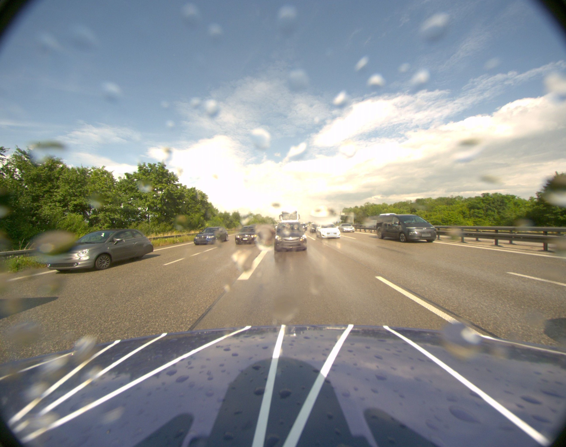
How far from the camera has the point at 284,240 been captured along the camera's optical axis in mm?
10290

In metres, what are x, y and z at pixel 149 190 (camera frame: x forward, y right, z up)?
(26.10, -17.68, 4.61)

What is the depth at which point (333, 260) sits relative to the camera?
336 inches

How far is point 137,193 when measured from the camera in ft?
71.7

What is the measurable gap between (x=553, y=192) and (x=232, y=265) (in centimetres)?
4206

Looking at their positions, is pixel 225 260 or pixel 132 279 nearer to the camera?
pixel 132 279

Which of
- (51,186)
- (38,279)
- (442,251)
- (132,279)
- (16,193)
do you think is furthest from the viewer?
(51,186)

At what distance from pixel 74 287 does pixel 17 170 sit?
59.3 feet

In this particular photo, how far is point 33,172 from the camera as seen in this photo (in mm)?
15397

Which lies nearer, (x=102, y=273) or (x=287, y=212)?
(x=102, y=273)

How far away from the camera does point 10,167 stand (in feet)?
49.1

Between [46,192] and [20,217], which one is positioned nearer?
[20,217]

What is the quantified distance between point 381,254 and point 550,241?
21.1 feet

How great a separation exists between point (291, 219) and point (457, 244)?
19146 mm

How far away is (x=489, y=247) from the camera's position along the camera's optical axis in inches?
430

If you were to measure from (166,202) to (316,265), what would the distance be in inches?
955

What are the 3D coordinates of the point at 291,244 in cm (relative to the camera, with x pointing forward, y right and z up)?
(1072, 40, -104)

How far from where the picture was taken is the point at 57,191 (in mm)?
16056

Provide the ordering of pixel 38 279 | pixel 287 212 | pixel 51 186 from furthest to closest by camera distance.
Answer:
pixel 287 212, pixel 51 186, pixel 38 279

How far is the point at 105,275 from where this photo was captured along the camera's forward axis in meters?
7.03

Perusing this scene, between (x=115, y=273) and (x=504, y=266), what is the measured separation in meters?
13.5

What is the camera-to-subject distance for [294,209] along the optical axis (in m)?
30.2

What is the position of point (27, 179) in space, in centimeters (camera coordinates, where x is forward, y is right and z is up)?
(1529, -1974, 356)
